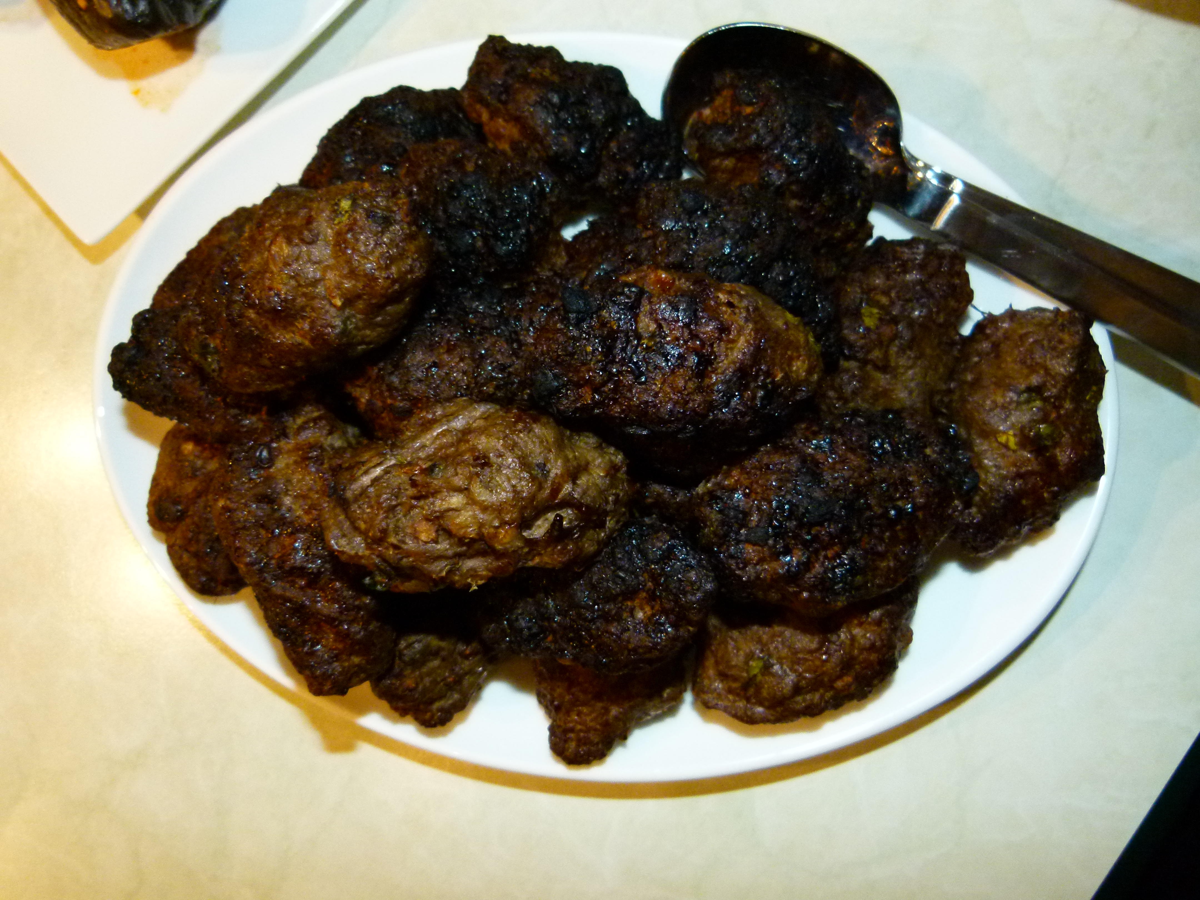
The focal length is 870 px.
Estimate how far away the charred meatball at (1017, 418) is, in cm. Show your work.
Edges: (1010, 308), (1010, 546)
Real size ≈ 7.4 cm
Apparent size = 546 - 308 = 238 px
Distance = focal length × real size / apparent size = 870 × 7.4 / 238 = 27.1 cm
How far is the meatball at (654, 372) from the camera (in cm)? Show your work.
Edges: (530, 370), (822, 370)
Real size ≈ 8.3 cm
Apparent size = 822 - 530 = 292 px
Distance = focal length × real size / apparent size = 870 × 8.3 / 292 = 24.7 cm
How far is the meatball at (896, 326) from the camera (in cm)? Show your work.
Edges: (912, 238), (912, 413)
Real size ≈ 5.6 cm
Apparent size = 413 - 238 = 175 px
Distance = focal length × real size / apparent size = 870 × 5.6 / 175 = 27.8 cm
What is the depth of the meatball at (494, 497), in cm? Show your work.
Edges: (323, 532), (627, 462)
Real size ≈ 8.5 cm
Apparent size = √((627 - 323)² + (532 - 462)²) = 312 px
Distance = focal length × real size / apparent size = 870 × 8.5 / 312 = 23.7 cm
